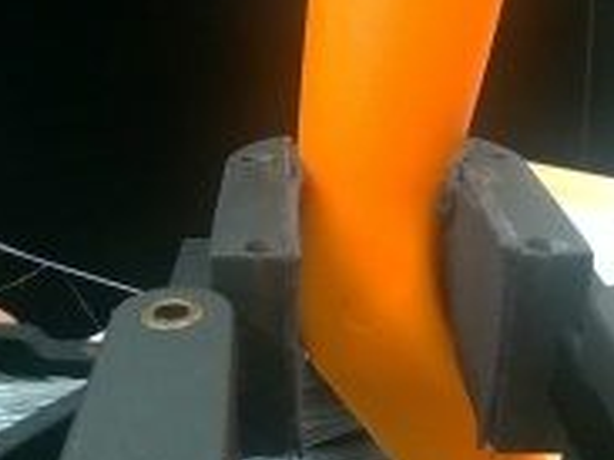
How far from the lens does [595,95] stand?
1.460 meters

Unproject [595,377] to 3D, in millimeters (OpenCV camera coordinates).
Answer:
(28, 14, 70)

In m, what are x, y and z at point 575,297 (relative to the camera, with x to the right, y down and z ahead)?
(0.029, 0.007, 0.077)

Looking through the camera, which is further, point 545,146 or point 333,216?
point 545,146

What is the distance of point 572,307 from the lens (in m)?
0.078

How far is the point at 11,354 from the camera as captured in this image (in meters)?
0.177

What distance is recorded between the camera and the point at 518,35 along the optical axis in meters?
1.408

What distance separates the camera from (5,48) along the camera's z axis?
1.070 meters

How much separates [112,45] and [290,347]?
116.0 centimetres

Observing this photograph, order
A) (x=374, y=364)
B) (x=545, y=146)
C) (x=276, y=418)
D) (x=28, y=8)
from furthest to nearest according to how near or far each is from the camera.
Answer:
(x=545, y=146) → (x=28, y=8) → (x=374, y=364) → (x=276, y=418)

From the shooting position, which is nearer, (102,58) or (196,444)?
(196,444)

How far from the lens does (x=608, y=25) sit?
1.403 metres

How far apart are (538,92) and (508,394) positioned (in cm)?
146.8

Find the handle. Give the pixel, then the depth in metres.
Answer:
[411, 58], 0.088 metres

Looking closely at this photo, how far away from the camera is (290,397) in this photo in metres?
0.081

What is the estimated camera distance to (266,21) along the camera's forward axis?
130.7 centimetres

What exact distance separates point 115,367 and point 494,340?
4.2 cm

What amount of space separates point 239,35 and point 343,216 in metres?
1.236
